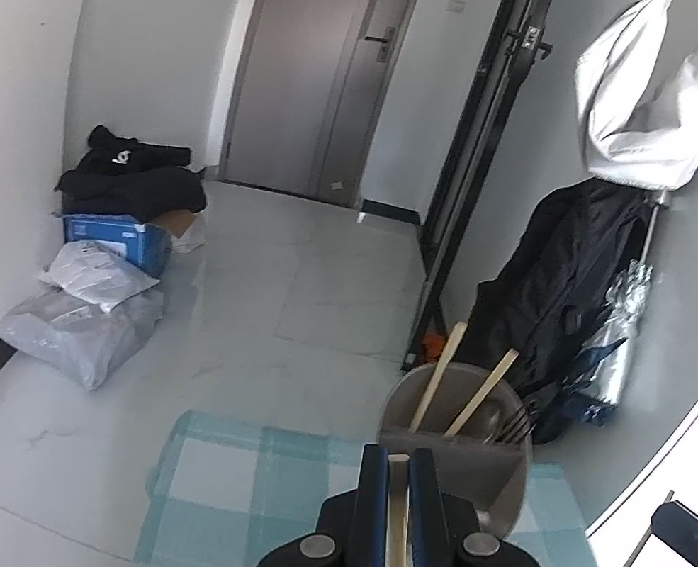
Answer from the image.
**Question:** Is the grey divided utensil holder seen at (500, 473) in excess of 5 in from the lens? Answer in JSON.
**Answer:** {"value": true}

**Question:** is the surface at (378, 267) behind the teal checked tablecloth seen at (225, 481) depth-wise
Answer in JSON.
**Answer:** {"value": true}

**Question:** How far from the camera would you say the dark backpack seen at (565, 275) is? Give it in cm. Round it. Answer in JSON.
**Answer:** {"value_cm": 51}

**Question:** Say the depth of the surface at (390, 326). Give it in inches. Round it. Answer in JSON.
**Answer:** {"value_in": 59}

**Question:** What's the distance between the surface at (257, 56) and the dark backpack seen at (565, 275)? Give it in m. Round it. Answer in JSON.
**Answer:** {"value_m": 2.30}

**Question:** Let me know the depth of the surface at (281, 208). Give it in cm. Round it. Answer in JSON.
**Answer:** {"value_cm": 235}

